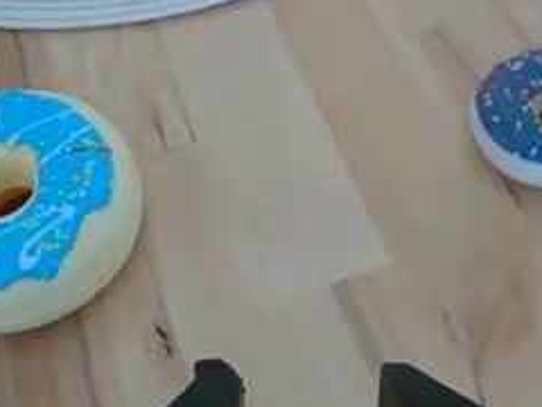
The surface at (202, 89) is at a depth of 27.3 centimeters.
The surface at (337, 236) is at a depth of 23.2 centimeters.
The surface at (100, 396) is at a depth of 20.9 centimeters.
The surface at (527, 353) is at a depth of 20.4 centimeters.
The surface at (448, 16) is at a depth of 28.0 centimeters.
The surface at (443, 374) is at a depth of 20.3 centimeters.
